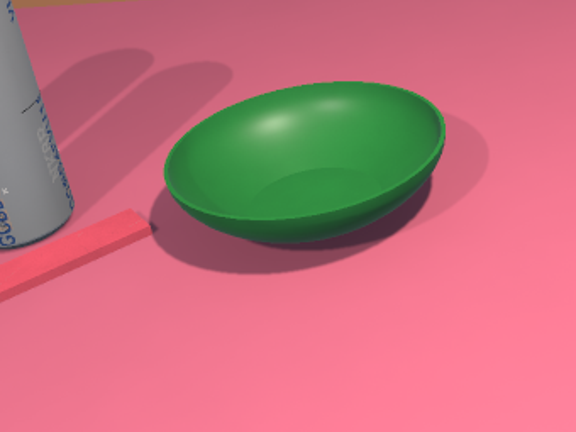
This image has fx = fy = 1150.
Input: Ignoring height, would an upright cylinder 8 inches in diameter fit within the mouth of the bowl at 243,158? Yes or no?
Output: No.
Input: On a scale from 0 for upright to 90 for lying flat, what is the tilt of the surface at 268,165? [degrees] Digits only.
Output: 59
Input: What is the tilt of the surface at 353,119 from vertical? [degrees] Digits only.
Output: 46
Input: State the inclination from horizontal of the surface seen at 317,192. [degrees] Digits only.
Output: 0
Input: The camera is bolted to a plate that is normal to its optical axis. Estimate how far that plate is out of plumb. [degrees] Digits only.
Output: 30
